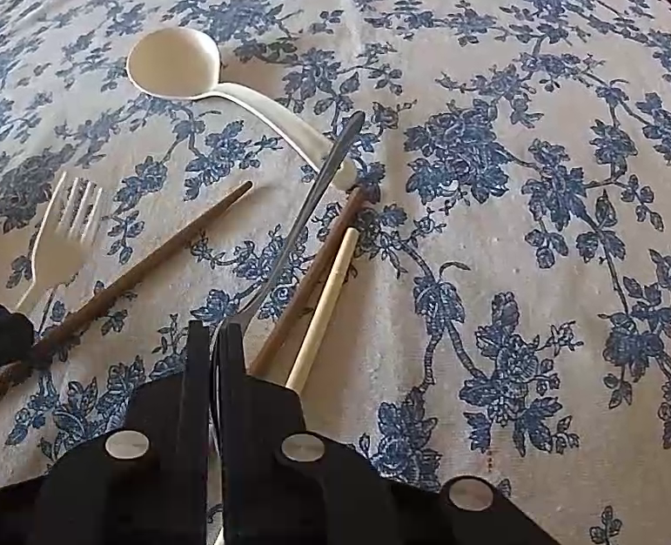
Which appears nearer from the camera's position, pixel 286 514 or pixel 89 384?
pixel 286 514

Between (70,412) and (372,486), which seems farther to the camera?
(70,412)

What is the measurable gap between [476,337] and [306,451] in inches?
4.40

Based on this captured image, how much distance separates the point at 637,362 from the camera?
0.542ft

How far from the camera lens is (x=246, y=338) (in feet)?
0.624

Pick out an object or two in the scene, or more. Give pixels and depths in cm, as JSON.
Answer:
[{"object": "metal spoon", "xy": [305, 212], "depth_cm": 22.0}]

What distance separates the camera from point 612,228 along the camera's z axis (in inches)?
7.86

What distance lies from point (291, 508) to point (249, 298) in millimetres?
132

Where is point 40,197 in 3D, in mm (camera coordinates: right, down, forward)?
(-156, -38, 253)

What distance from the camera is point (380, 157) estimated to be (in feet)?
0.784

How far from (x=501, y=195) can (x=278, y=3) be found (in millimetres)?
237

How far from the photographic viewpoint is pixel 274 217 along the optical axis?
22.4 centimetres

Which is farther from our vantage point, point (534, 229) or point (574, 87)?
point (574, 87)

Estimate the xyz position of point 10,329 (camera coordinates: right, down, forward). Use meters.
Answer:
(-0.114, 0.023, 0.165)

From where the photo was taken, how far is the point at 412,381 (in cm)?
17.3

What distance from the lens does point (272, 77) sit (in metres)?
0.292

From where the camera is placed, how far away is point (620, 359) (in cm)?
16.7

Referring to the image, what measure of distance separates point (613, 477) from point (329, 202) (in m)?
0.156
